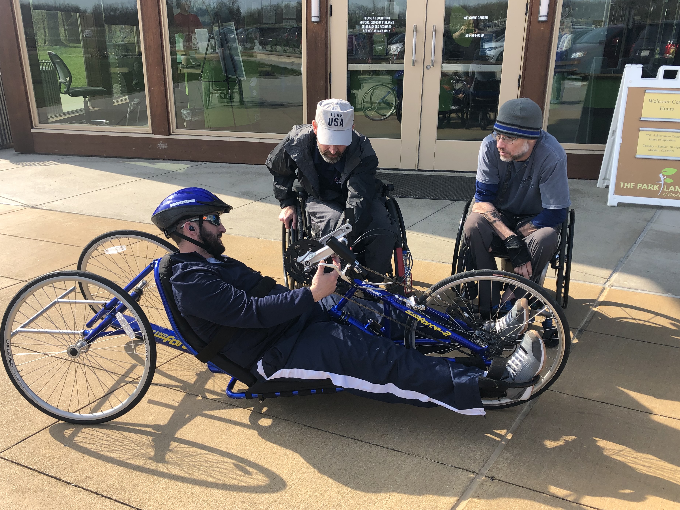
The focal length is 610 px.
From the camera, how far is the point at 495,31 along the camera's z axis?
671cm

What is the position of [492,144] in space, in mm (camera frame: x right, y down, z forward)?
(922, -668, 3686)

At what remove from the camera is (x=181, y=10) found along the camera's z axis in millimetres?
7743

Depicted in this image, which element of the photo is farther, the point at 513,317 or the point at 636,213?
the point at 636,213

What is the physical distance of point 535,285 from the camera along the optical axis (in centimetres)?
283

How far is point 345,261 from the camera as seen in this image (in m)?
2.76

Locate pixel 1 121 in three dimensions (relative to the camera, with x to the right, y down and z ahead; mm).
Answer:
(-5166, -2027, 9211)

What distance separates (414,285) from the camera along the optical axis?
4.36 meters

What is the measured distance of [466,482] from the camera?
2.47 m

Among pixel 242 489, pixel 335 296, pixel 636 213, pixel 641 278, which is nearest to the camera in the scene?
pixel 242 489

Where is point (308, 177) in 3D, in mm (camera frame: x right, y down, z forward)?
(-199, -488, 3849)

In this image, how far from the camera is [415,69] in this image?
696cm

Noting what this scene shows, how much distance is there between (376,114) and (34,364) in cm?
506

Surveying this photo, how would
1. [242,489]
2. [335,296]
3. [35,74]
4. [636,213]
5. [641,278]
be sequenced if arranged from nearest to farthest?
[242,489], [335,296], [641,278], [636,213], [35,74]

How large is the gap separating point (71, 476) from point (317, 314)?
1268 mm

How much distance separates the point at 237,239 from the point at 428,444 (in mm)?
3053

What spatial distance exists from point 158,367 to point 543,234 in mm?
2292

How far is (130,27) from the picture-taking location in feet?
26.2

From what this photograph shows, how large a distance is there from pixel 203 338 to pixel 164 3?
20.7ft

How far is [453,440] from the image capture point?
272 centimetres

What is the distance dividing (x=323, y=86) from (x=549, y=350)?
481 centimetres

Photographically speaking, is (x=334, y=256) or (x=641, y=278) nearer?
(x=334, y=256)

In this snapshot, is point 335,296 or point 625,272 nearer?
point 335,296
